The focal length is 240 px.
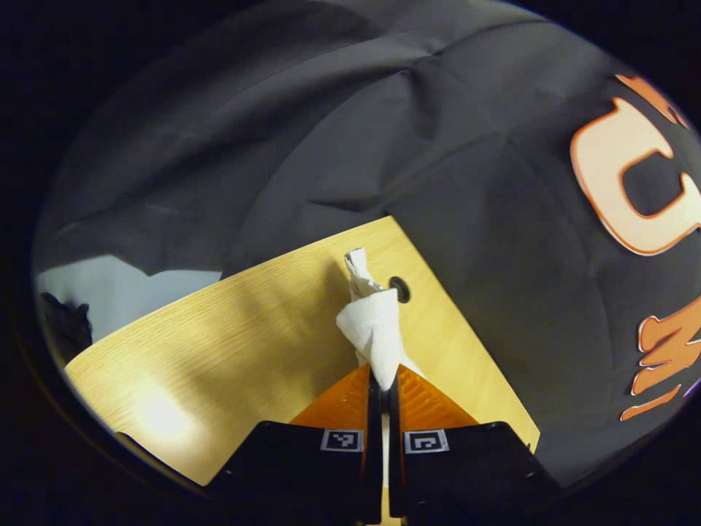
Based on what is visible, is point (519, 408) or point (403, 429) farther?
point (519, 408)

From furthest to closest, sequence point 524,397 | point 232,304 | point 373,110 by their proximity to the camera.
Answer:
point 524,397, point 373,110, point 232,304

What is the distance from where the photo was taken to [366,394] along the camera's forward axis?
0.10 meters

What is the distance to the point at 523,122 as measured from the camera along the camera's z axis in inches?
10.15

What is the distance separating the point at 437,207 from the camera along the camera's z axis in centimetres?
46.3

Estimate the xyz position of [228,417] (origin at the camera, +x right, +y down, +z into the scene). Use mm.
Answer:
(-127, 166, 156)

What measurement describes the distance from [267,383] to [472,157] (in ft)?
1.67

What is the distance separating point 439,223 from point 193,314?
0.48 metres

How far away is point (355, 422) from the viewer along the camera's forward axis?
7.4 cm

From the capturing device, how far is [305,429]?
0.207 feet

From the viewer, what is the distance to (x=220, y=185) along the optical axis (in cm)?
40.5

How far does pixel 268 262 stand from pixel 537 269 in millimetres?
476

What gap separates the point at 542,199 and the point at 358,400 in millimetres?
454

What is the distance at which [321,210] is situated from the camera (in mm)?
516

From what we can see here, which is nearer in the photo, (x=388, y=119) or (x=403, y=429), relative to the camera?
(x=403, y=429)

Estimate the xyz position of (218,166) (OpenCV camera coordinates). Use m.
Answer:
(-0.256, -0.204, 0.355)

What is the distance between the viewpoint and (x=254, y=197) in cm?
46.1

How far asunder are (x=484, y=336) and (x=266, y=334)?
1.680ft

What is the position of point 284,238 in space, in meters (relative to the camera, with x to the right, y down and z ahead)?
(-0.160, -0.066, 0.545)

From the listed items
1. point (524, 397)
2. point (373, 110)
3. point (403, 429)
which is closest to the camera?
point (403, 429)

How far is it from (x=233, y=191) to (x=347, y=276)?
325 mm

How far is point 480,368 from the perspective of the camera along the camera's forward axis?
44.6 cm

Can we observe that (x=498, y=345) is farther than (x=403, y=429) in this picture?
Yes
